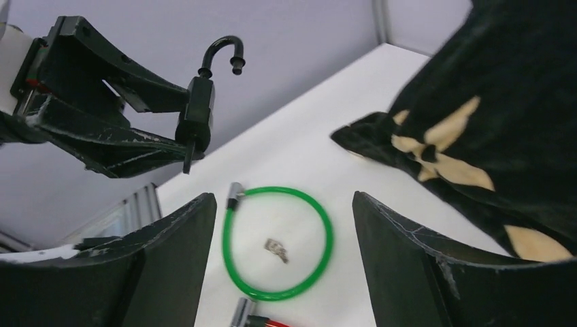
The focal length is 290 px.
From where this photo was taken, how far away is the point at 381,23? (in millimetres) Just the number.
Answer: 768
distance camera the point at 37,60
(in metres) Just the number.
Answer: 0.199
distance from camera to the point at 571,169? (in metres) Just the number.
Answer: 0.265
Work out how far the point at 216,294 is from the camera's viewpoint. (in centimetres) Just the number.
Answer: 45.5
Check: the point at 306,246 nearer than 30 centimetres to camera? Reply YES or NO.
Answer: NO
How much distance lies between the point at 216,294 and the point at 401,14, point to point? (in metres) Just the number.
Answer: 0.736
